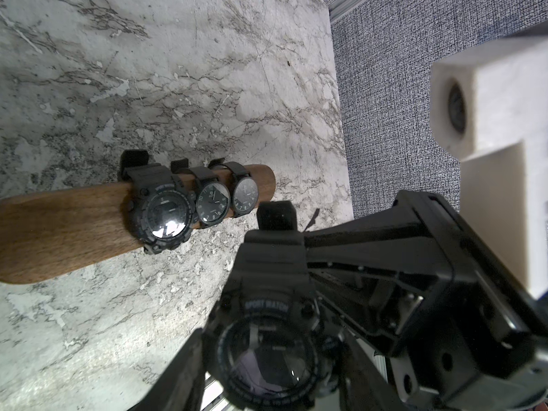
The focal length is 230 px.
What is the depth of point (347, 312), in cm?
12.3
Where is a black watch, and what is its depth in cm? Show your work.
Pixel: (244, 186)
Endpoints: (228, 162), (249, 212)
Apparent size = √((249 − 228)² + (212 − 162)²) = 54 px
Physical size ≈ 5.6 cm
Depth = focal length × physical size ÷ apparent size = 230 × 5.6 ÷ 54 = 23.9 cm
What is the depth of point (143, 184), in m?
0.162
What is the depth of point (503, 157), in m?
0.081
